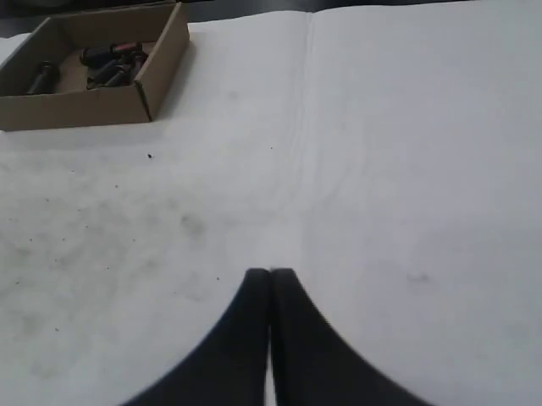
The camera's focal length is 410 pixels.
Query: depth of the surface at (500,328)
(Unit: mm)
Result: 206 millimeters
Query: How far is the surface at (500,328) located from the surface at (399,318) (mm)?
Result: 47 millimeters
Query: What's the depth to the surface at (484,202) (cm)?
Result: 26.1 centimeters
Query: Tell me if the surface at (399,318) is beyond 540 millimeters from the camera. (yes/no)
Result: no
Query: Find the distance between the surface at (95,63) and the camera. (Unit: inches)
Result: 16.9 inches
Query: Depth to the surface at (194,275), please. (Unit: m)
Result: 0.250 meters
